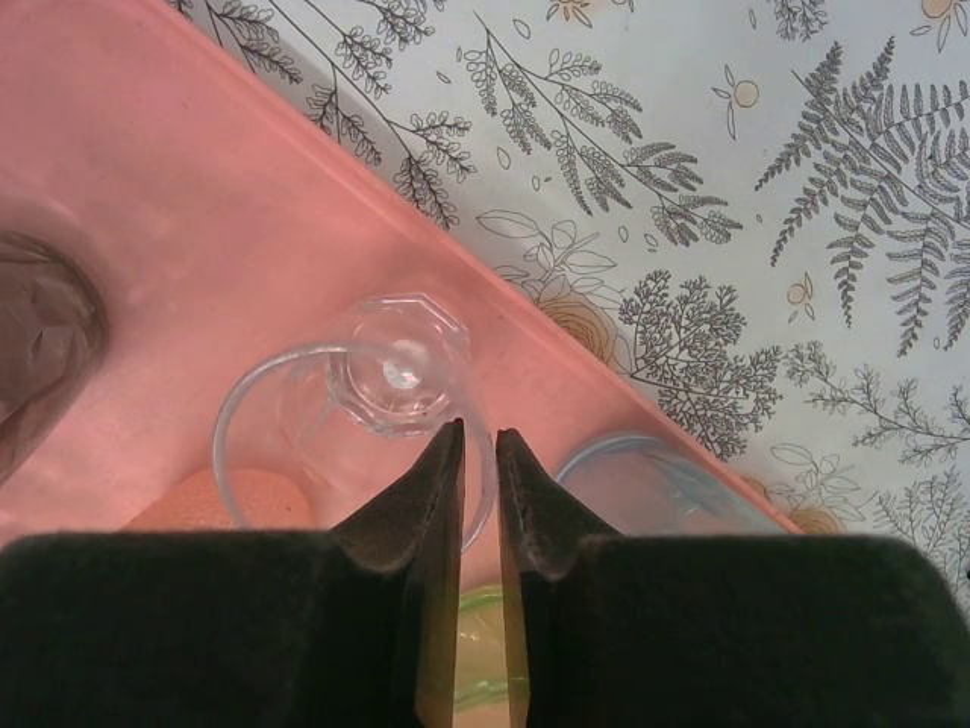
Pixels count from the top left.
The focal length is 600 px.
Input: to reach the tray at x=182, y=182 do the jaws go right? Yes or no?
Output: no
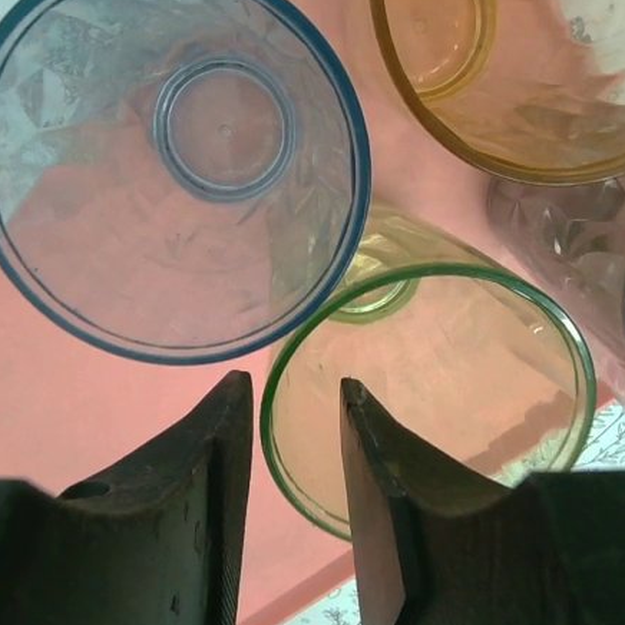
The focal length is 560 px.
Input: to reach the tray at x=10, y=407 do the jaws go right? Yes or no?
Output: no
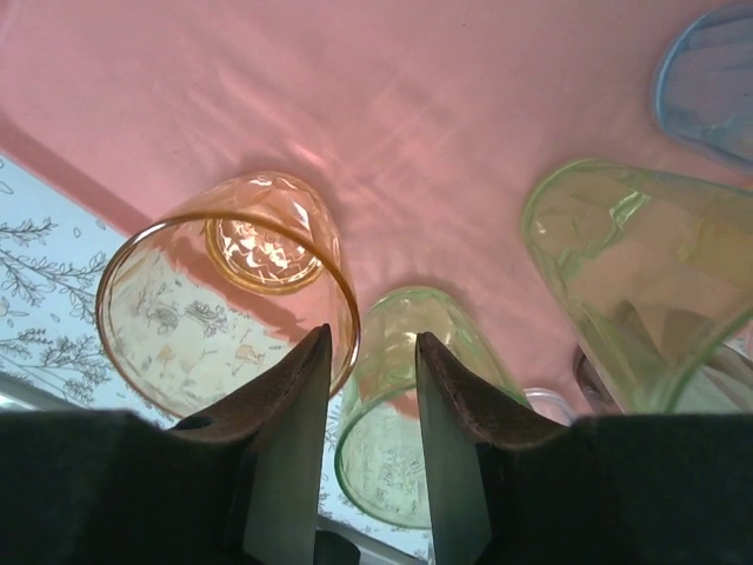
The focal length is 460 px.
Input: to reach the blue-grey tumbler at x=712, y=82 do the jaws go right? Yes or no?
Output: yes
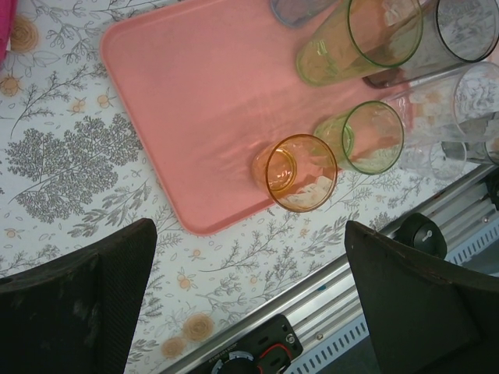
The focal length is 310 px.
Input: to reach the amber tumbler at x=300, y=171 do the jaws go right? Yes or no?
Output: yes
